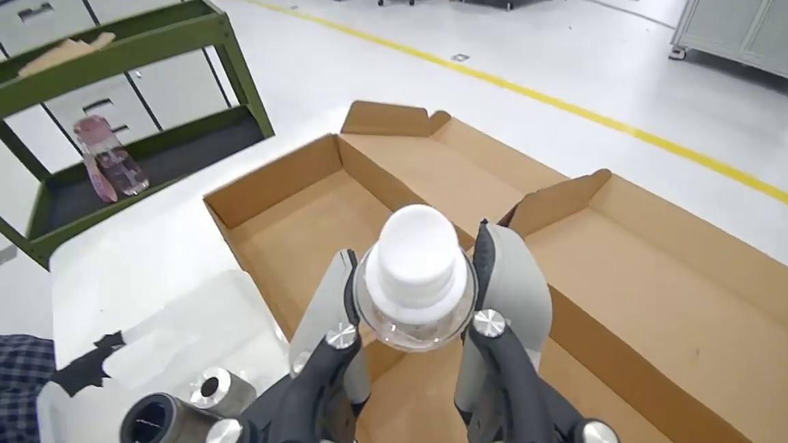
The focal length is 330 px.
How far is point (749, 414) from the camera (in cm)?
23.1
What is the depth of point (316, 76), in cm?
234.4
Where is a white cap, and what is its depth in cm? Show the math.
Location: (414, 269)
Edge pixels: (392, 319), (446, 218)
Span in the image = sqrt((446 - 392)**2 + (319 - 218)**2) = 115 px
True span ~ 3.2 cm
Depth = focal length * true span / span in the image = 330 * 3.2 / 115 = 9.2 cm
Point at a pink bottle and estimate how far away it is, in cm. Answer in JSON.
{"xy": [126, 176], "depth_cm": 87.2}
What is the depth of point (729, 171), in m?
1.453
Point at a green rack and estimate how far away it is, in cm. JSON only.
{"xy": [68, 206], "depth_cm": 87.1}
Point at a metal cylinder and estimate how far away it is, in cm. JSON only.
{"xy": [156, 437], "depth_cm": 25.0}
